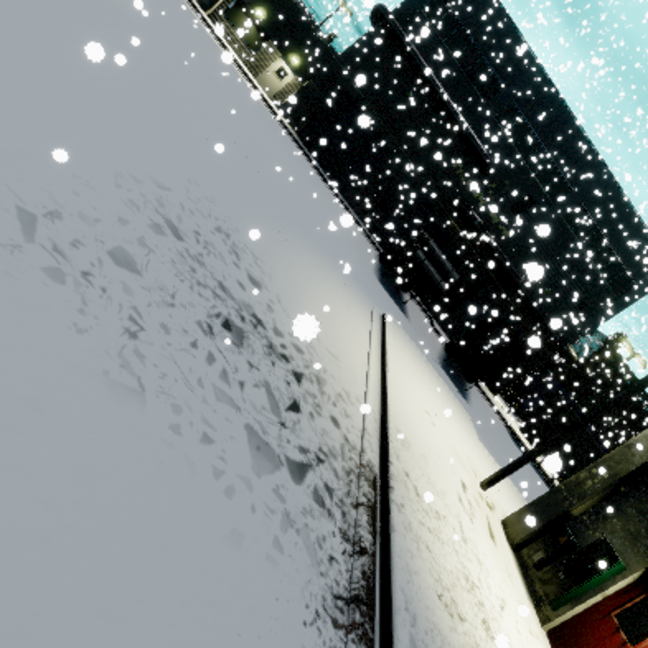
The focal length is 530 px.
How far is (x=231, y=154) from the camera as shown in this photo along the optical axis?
14271mm

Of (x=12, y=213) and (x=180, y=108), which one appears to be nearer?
(x=12, y=213)

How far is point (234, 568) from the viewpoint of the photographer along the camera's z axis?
14.0 feet

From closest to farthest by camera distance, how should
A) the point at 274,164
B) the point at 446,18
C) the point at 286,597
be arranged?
1. the point at 286,597
2. the point at 274,164
3. the point at 446,18

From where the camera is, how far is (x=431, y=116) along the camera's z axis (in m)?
33.5

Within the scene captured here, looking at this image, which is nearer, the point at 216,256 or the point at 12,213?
the point at 12,213

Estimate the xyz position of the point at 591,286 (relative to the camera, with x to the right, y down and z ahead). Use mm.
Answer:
(18494, -2669, 35054)

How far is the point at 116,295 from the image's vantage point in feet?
17.3

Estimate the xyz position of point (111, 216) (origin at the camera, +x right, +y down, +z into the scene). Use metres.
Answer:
(-2.42, -1.24, 6.22)

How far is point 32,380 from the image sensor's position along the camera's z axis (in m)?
3.75

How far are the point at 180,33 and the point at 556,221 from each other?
2562 cm

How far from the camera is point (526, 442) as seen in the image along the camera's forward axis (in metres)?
36.6

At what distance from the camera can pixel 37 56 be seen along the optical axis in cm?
734

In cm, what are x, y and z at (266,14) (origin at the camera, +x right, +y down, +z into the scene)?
(-357, -1963, 3309)

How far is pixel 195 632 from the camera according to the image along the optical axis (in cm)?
356

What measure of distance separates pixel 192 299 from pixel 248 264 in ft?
9.54

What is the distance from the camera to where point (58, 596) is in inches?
118

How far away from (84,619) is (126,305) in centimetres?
295

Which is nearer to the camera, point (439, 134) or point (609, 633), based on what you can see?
point (609, 633)

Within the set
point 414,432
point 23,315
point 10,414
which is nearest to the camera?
point 10,414

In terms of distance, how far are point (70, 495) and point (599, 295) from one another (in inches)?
1495

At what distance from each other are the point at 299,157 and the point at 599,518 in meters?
24.2

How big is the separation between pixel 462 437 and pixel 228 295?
396 inches
